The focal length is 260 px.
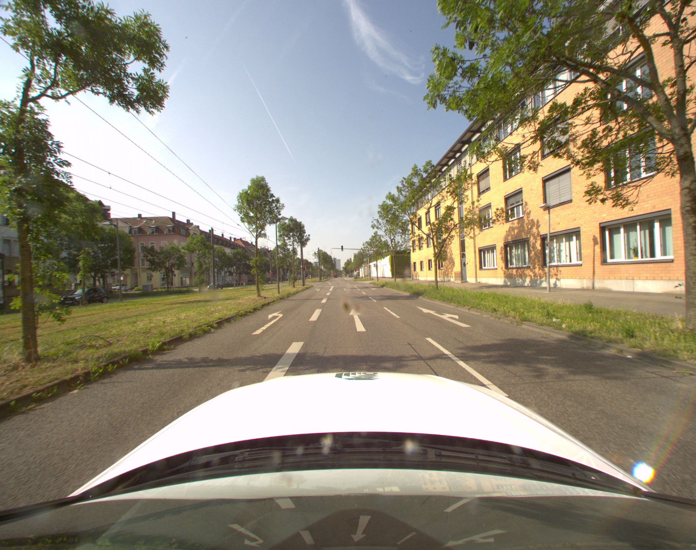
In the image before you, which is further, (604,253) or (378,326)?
(604,253)

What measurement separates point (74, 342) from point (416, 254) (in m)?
41.9

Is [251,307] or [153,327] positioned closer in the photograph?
[153,327]

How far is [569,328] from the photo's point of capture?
597cm

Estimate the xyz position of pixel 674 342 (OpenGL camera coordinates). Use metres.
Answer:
(5.36, -1.13, -4.33)

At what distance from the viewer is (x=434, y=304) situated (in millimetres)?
12467

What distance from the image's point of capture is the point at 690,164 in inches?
188

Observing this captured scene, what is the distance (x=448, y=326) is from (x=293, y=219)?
86.2 feet

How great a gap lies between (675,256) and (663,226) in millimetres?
1572

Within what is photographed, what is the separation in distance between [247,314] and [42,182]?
6881 millimetres

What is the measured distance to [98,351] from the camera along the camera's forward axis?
191 inches

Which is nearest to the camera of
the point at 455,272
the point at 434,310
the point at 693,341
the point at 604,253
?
the point at 693,341

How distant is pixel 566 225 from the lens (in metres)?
14.8

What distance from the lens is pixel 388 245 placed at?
3172 cm

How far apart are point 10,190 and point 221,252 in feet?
198

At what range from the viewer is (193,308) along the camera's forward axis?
39.0 ft

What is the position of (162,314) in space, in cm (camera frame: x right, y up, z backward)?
(-738, -155, -1006)

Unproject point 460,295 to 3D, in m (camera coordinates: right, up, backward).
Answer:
(5.17, -1.05, -12.48)

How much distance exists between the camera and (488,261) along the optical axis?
23359 millimetres

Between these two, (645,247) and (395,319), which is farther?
(645,247)

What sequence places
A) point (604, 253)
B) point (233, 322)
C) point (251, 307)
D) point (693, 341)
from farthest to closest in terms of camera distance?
point (604, 253) → point (251, 307) → point (233, 322) → point (693, 341)

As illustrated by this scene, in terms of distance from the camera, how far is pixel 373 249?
41230mm

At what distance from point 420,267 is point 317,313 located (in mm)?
34056
